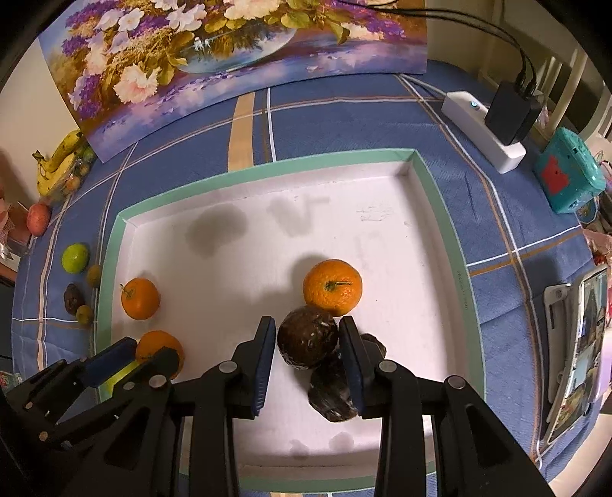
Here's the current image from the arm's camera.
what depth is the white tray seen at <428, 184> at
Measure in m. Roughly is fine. Approximately 0.15 metres.
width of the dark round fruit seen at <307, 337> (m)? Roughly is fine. Looks like 0.03 metres.
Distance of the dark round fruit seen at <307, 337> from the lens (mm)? It's roughly 104 millimetres from the lens.
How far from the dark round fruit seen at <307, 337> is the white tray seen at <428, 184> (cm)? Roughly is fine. Looks like 14 centimetres.
